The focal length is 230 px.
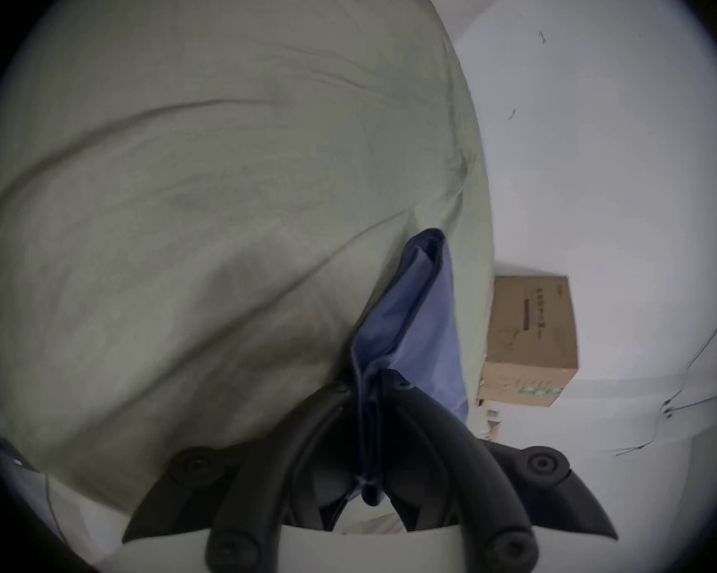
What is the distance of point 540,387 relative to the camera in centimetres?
90.2

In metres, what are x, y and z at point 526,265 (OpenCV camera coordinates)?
(0.979, -0.113, 1.131)

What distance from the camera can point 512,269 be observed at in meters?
1.20

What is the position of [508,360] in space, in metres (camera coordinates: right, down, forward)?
(0.692, 0.352, 0.909)

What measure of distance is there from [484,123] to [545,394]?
140.1cm

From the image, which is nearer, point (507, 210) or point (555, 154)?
point (555, 154)

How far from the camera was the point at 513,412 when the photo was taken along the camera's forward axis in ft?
7.51

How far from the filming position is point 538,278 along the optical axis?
3.721 ft

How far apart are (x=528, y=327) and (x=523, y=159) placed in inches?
32.17

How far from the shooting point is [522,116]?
62.4 cm

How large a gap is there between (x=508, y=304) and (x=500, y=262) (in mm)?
258

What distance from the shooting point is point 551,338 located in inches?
34.11

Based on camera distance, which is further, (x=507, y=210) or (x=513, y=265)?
(x=513, y=265)

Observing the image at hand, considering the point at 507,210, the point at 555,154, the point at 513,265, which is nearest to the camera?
the point at 555,154

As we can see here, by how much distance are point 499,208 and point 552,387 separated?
0.98 metres

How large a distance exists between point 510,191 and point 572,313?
732 mm

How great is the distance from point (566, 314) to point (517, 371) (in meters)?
0.42

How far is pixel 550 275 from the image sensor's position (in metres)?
1.08

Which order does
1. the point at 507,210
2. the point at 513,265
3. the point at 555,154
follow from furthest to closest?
the point at 513,265
the point at 507,210
the point at 555,154

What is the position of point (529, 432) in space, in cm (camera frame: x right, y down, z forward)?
(211.2, 188.3, 203.0)

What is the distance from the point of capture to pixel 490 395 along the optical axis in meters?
1.17

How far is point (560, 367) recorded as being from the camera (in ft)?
2.46
